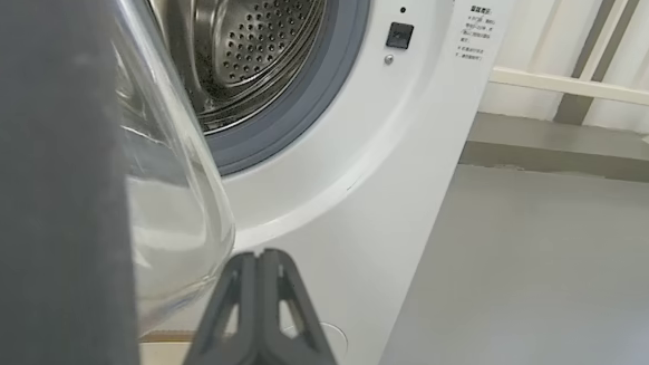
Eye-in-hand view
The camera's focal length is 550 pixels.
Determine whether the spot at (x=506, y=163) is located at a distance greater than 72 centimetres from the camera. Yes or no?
yes
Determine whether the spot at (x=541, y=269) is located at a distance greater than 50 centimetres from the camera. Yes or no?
yes
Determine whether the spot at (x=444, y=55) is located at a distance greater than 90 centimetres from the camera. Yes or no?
no
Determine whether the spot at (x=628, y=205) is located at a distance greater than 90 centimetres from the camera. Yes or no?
yes
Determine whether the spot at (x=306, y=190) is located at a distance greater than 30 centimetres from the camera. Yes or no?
yes
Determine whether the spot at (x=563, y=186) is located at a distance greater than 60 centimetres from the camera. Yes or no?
yes
